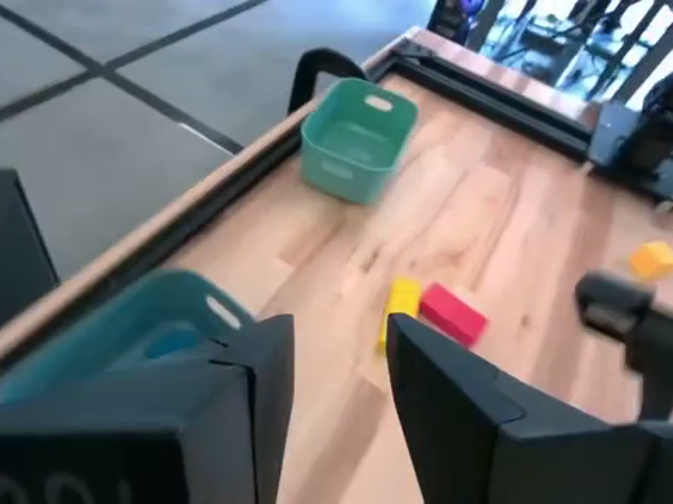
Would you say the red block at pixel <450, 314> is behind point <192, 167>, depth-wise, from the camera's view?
no
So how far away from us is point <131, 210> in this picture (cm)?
147.0 centimetres
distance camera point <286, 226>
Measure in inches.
17.9 inches
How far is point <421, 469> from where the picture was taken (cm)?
8.5 centimetres
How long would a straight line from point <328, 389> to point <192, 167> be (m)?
1.479 metres
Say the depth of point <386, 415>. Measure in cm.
35.4 centimetres
